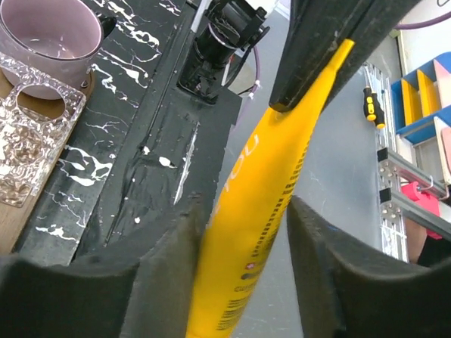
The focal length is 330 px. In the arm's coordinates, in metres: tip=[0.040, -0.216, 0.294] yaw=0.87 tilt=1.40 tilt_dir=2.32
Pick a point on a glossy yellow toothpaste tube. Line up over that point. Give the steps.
Glossy yellow toothpaste tube: at (257, 190)
Spot straight below the gripper: (96, 273)
Gap right in the image ≈ -0.020 m (measured parallel to the ground, though from here the point appears right of the landing spot)
Gap up in the image ≈ -0.014 m (measured parallel to the ground, though from here the point appears above the landing spot)
Image right, in the arm's axes = (cos(yaw), sin(yaw)) = (cos(0.87), sin(0.87)) = (0.645, 0.764)
Image up, in the arm's axes = (-sin(yaw), cos(yaw)) = (-0.764, 0.645)
Move = gap right × image right + gap up × image up = -0.020 × (0.645, 0.764) + (-0.014) × (-0.764, 0.645) = (-0.002, -0.024) m
Goal = tip + move = (0.040, -0.216) + (-0.002, -0.024) = (0.038, -0.240) m
Length of the move = √((-0.002)² + (-0.024)²) = 0.024 m
Already lined up (within 0.02 m)? 0.024 ≥ 0.02, so no
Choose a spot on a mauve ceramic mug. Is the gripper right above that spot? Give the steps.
Mauve ceramic mug: at (52, 32)
Spot straight below the gripper: (96, 273)
Gap right in the image ≈ -0.113 m
Gap up in the image ≈ 0.245 m
Image right, in the arm's axes = (cos(yaw), sin(yaw)) = (cos(0.87), sin(0.87)) = (0.645, 0.764)
Image up, in the arm's axes = (-sin(yaw), cos(yaw)) = (-0.764, 0.645)
Move = gap right × image right + gap up × image up = -0.113 × (0.645, 0.764) + 0.245 × (-0.764, 0.645) = (-0.260, 0.072) m
Goal = tip + move = (0.040, -0.216) + (-0.260, 0.072) = (-0.220, -0.144) m
Length of the move = √((-0.260)² + 0.072²) = 0.270 m
Lined up (within 0.02 m)? 0.270 ≥ 0.02, so no
